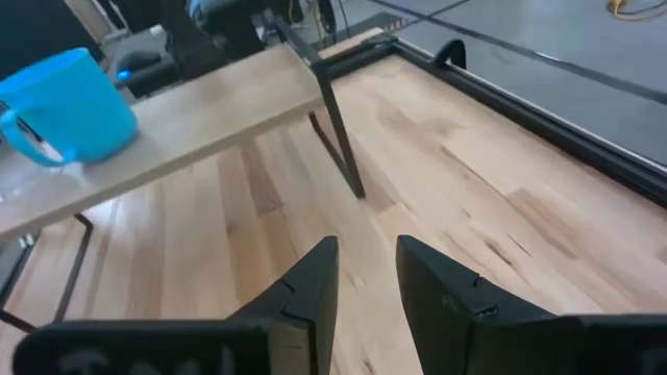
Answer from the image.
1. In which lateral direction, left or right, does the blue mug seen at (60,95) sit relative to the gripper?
left
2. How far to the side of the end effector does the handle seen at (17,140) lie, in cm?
27.2 left
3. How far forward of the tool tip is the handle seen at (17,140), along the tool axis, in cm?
17.4
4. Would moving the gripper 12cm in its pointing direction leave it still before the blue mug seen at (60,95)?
Yes.
